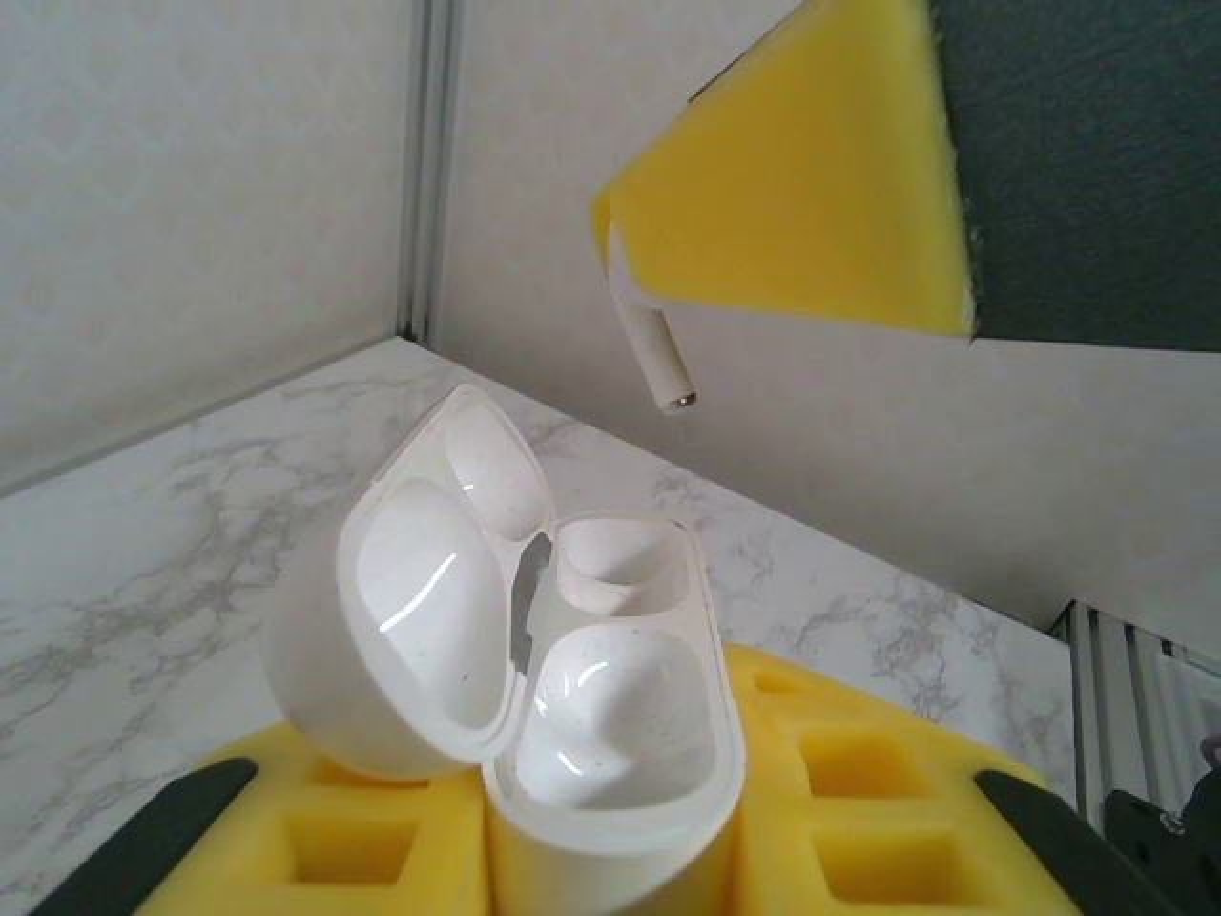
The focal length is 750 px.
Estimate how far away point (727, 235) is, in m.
0.080
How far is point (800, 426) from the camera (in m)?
0.710
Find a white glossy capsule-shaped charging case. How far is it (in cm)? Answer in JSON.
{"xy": [451, 630], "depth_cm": 6.2}
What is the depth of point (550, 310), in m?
0.790
